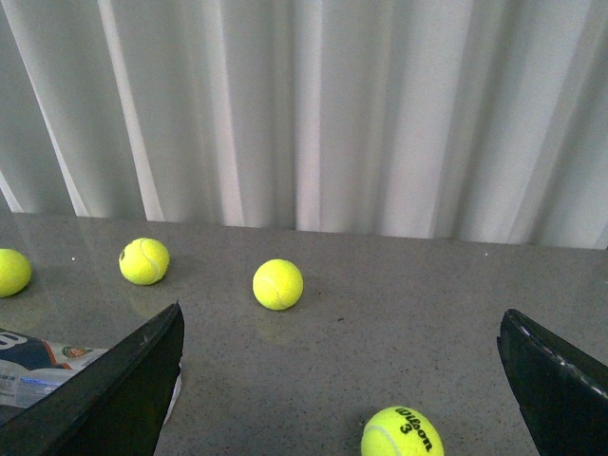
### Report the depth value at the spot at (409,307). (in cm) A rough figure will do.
~54cm

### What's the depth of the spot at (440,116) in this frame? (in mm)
~593mm

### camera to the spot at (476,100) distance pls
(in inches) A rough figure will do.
~24in

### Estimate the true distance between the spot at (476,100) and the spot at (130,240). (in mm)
~639mm

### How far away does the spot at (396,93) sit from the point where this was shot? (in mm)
~601mm

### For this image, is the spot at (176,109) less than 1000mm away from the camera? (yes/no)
yes

